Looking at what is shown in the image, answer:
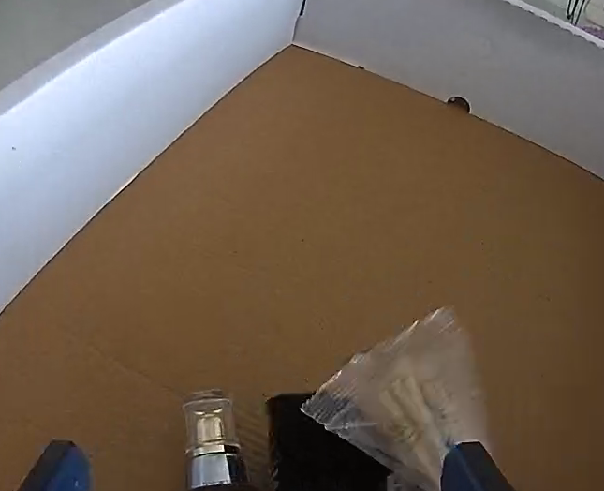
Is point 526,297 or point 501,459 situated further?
point 526,297

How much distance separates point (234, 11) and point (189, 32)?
49mm

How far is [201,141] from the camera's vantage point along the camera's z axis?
34.2 cm

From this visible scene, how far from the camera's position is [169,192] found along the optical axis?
1.004ft

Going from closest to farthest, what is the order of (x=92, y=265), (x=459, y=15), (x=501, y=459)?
1. (x=501, y=459)
2. (x=92, y=265)
3. (x=459, y=15)

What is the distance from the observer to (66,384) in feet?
0.71

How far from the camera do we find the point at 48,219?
0.811 ft

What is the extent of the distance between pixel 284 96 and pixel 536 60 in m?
0.18

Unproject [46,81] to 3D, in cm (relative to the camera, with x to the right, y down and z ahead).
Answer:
(-10.4, -7.0, 21.7)

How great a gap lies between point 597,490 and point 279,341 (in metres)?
0.17

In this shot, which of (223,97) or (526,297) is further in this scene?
(223,97)

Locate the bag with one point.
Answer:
(407,400)

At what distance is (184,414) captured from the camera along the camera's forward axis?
0.22 meters

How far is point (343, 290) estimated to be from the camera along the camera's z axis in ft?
0.92

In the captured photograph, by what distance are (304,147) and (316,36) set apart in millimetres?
130

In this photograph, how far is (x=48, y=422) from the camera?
20.4 cm

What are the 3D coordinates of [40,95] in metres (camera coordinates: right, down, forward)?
(-0.105, -0.063, 0.214)

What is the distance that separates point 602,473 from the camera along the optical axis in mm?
232
